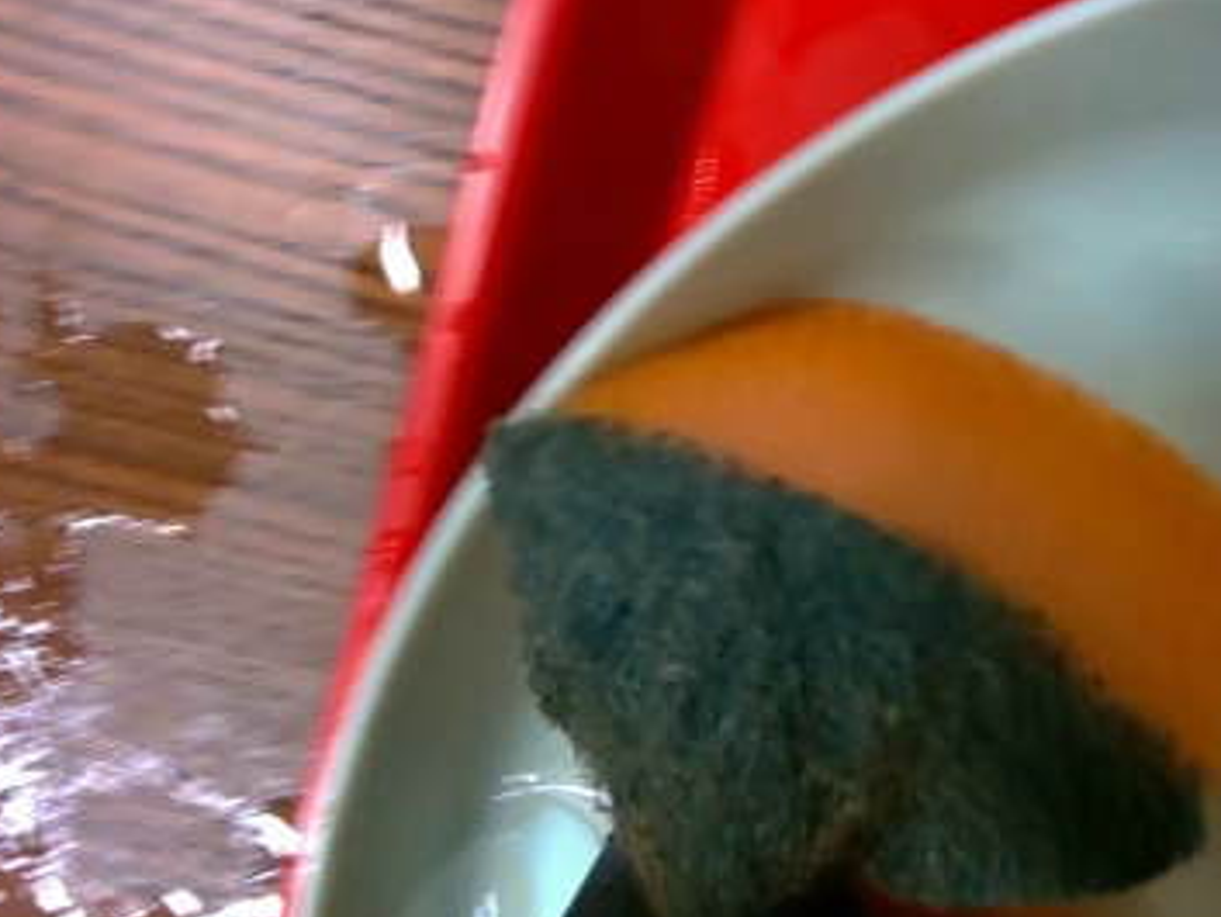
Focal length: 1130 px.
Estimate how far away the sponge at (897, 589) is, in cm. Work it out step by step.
Actual size ≈ 4.8 cm
Endpoints: (850, 306), (950, 906)
Size in the image = sqrt((950 - 850)^2 + (906 - 306)^2) = 608 px
Depth = focal length * actual size / size in the image = 1130 * 4.8 / 608 = 8.9 cm
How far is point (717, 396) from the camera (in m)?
0.090
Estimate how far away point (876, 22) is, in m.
0.097
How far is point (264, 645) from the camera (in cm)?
11.1
